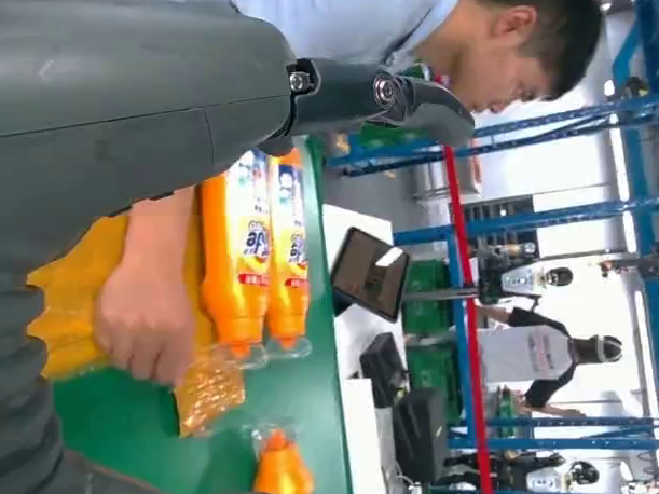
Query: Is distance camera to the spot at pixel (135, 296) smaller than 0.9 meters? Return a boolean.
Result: True
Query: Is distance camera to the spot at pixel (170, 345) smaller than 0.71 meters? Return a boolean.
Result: True
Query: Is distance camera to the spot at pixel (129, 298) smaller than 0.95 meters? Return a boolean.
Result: True
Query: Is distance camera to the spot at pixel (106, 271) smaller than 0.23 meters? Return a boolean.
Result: False
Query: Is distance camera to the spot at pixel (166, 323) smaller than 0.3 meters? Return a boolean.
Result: False
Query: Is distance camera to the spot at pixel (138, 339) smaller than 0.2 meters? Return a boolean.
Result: False
